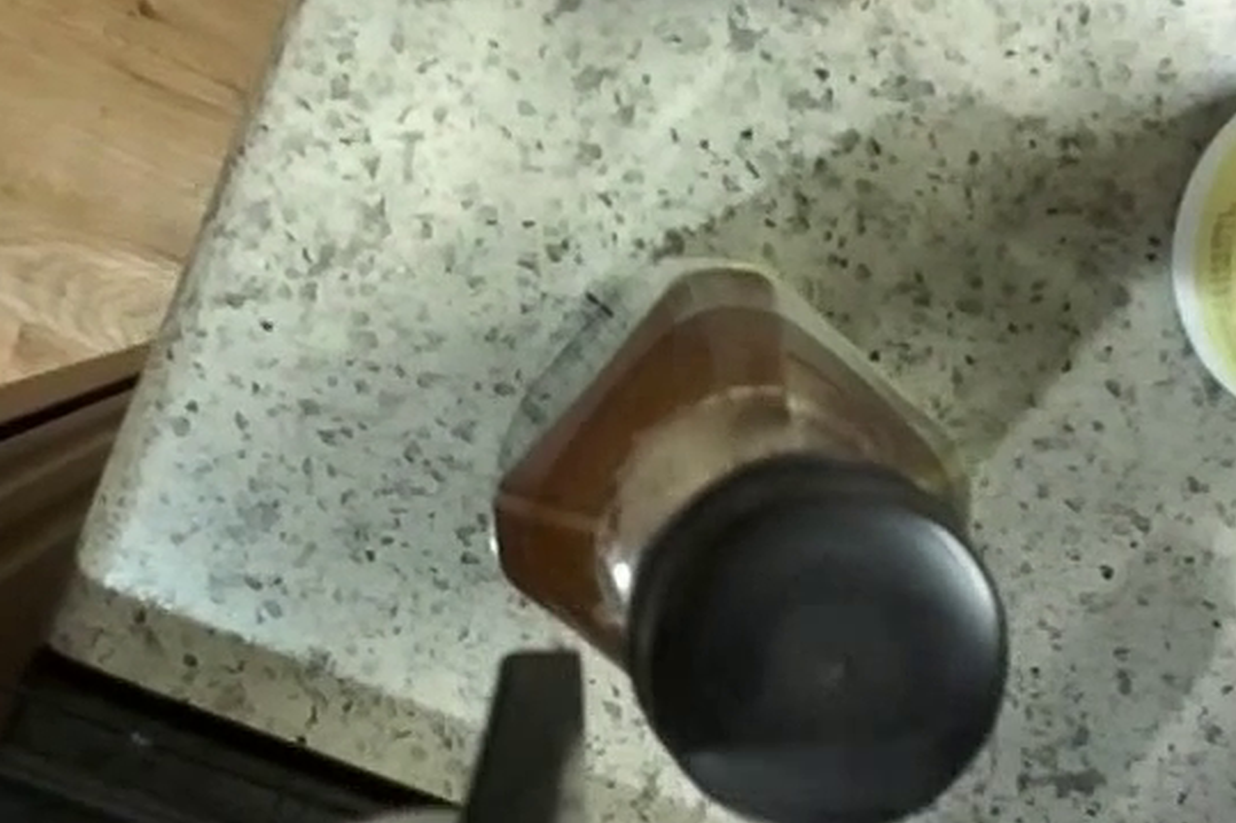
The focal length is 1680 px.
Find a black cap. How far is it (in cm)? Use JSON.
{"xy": [812, 615], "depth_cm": 17.1}
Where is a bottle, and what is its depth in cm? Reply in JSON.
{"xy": [732, 496], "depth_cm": 17.5}
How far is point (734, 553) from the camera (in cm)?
17.1
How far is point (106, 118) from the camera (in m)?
1.148
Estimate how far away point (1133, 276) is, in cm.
38.8
